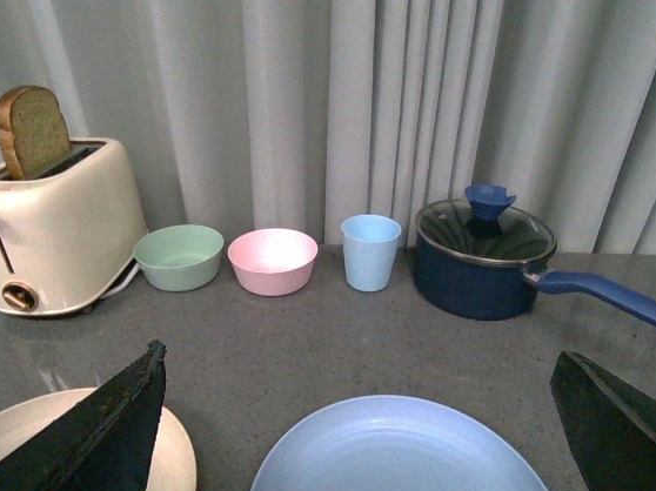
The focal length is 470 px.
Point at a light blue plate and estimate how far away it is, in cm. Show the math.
Location: (405, 470)
Opposite edges: (261, 465), (529, 465)
Apparent size = 529 - 261 = 268 px
Real size: about 20.7 cm
Distance from the camera = focal length * real size / apparent size = 470 * 20.7 / 268 = 36.3 cm
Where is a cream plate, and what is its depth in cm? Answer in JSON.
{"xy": [179, 470], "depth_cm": 35.2}
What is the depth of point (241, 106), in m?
0.628
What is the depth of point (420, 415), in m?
0.410
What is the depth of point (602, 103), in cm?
58.3
